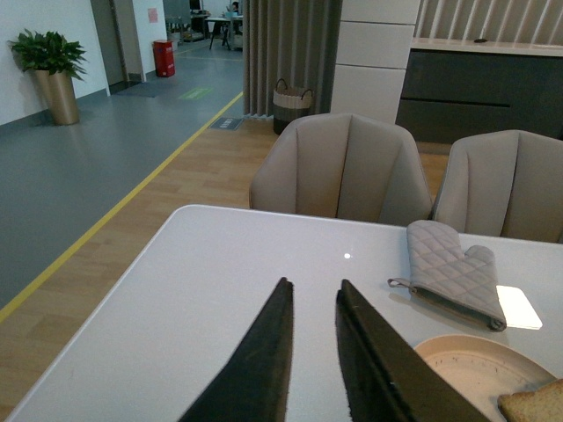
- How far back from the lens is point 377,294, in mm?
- About 598 mm from the camera.
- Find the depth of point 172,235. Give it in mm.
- I'd say 742 mm.
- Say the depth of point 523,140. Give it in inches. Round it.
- It's about 33 in away.
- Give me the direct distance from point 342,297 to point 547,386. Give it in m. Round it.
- roughly 0.48 m
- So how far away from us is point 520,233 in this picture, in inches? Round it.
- It's 36 in away.
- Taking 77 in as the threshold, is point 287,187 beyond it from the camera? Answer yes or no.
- no
